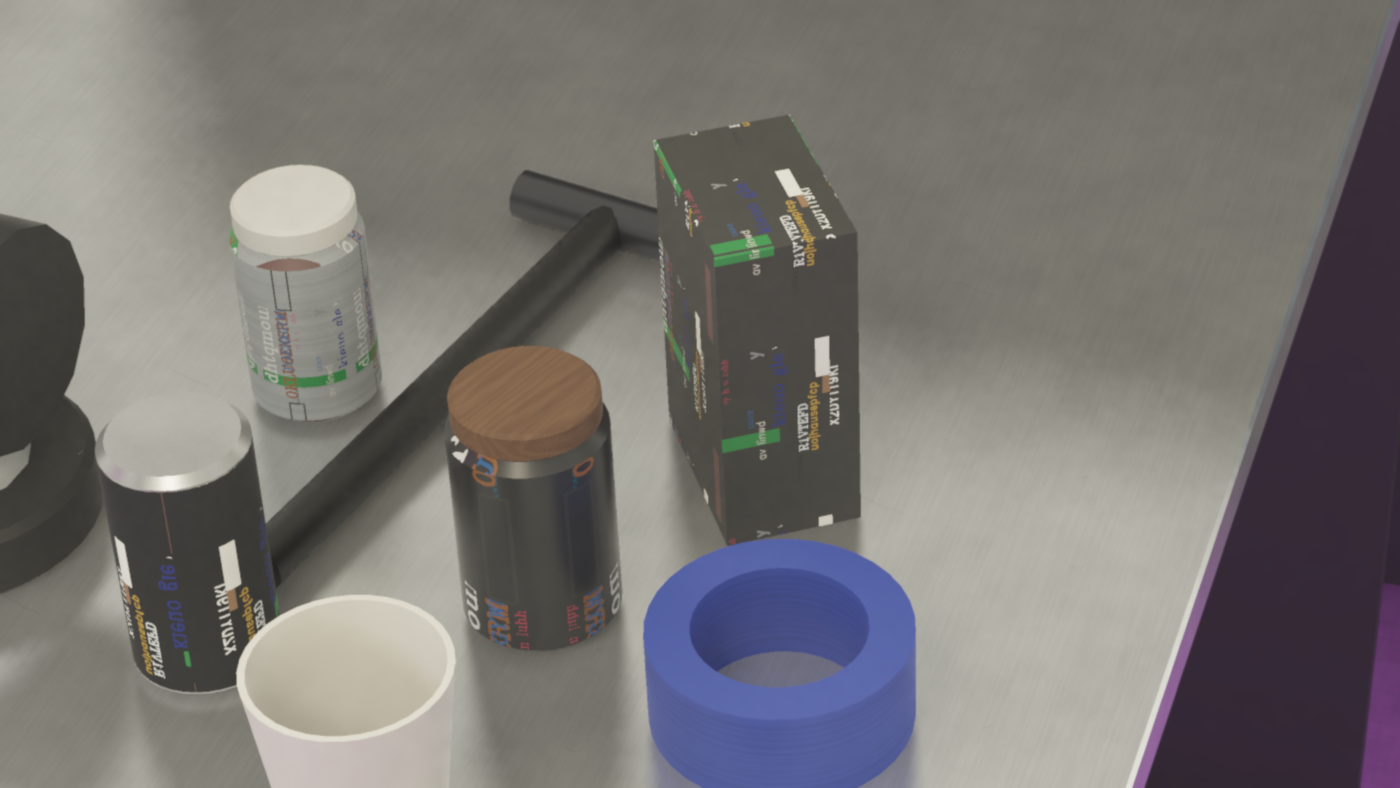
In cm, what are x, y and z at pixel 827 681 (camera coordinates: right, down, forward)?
(5.3, 11.9, 138.6)

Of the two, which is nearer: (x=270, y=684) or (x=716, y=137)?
(x=270, y=684)

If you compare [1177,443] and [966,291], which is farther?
[966,291]

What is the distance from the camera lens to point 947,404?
1.609 m

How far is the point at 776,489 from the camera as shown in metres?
1.519

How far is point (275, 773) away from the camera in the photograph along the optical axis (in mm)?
1317

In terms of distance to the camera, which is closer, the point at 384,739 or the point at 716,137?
the point at 384,739

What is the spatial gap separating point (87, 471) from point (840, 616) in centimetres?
36.0

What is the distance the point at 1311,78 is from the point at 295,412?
1.963 ft

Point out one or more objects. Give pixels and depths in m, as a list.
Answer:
- hammer (499, 327): 1.633 m

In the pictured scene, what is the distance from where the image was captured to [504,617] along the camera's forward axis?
1464mm

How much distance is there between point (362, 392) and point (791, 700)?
0.334 m

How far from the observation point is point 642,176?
1.776 metres

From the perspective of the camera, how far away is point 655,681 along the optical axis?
55.15 inches

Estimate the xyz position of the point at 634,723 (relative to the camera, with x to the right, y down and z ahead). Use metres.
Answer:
(-0.028, 0.141, 1.440)

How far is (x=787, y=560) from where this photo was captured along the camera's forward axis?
144.8 centimetres

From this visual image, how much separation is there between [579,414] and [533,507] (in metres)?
0.045

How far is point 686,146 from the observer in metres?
1.504
